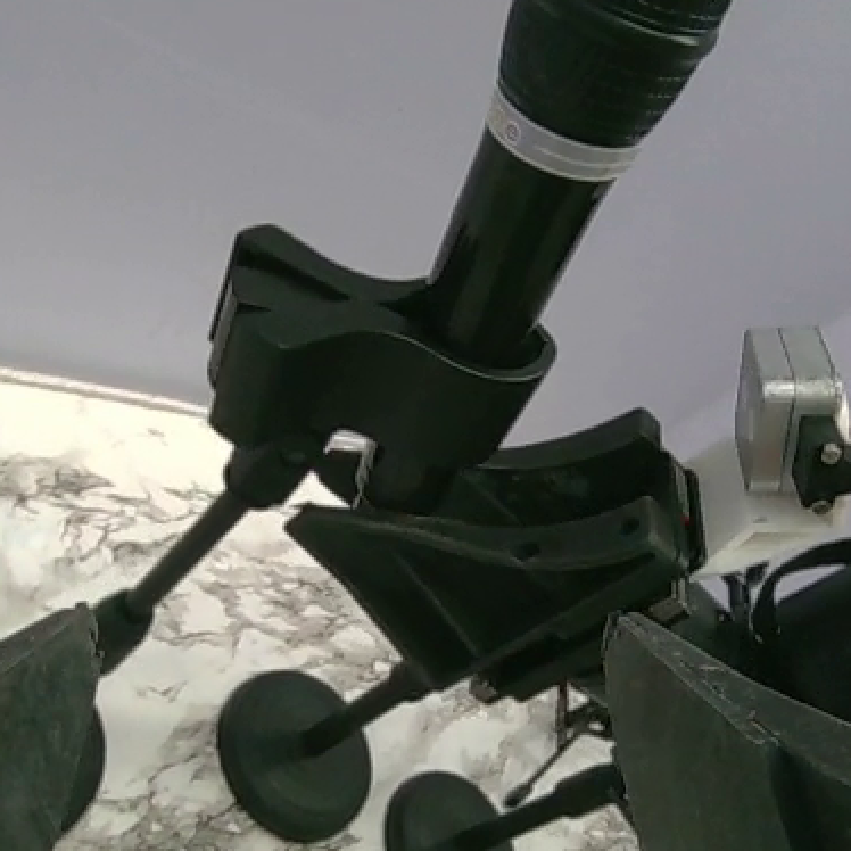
1. The microphone on the left side of the tool? (Y/N)
N
2. Please tell me the depth of the microphone as seen from the camera. [cm] Reply in plain English.
From the look of it, the microphone is 18.2 centimeters from the camera.
